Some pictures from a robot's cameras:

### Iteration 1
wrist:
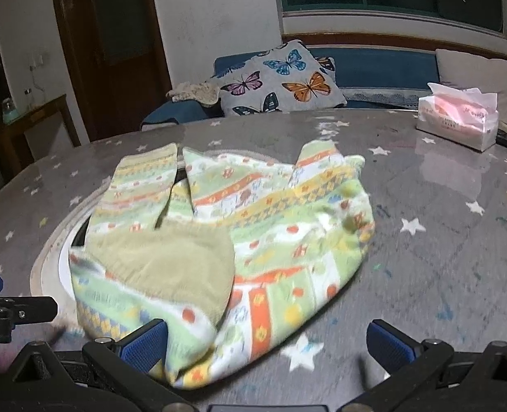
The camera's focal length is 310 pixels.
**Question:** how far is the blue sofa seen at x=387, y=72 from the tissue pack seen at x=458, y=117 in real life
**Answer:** Roughly 1.482m


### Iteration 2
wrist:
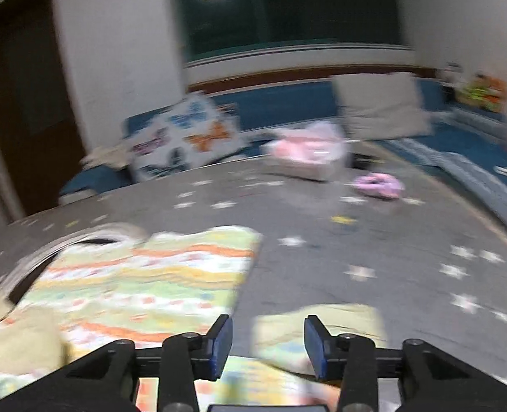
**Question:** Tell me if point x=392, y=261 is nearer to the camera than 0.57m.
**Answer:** Yes

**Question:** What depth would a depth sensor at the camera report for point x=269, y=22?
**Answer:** Roughly 2.333m

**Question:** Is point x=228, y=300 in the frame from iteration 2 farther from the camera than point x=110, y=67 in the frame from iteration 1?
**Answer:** No

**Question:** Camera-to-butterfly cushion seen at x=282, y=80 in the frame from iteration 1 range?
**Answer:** Roughly 1.466m

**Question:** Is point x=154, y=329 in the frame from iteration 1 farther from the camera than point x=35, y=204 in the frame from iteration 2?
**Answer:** No

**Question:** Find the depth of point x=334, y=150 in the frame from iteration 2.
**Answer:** Roughly 0.489m

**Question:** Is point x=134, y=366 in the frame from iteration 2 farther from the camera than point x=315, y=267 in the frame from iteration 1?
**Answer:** No

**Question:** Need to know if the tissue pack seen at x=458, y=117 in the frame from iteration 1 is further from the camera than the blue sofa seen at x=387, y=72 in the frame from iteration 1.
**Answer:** No

